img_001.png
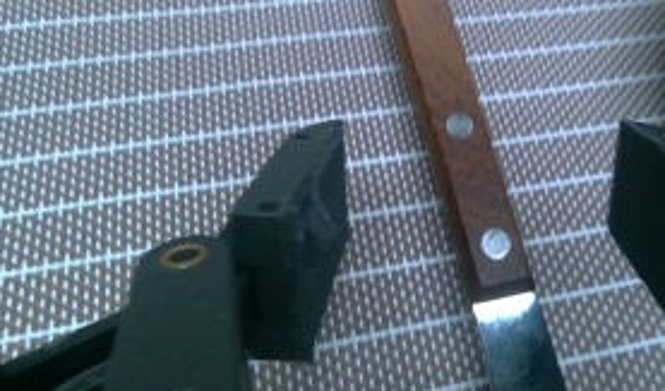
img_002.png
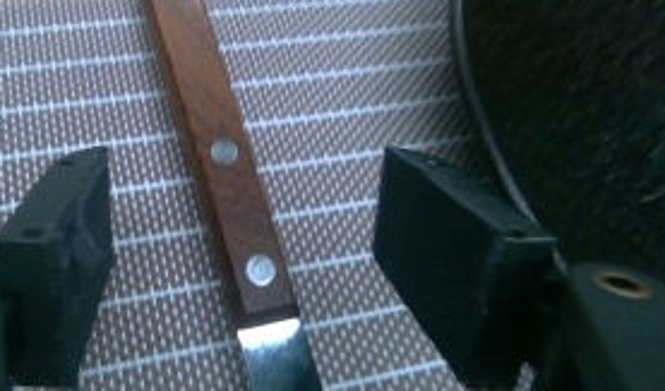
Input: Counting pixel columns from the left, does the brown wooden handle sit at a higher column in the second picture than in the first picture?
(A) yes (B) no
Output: B
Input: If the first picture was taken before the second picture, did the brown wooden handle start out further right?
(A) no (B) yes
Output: B
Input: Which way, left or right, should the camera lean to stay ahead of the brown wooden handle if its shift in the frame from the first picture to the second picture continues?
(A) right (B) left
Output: B
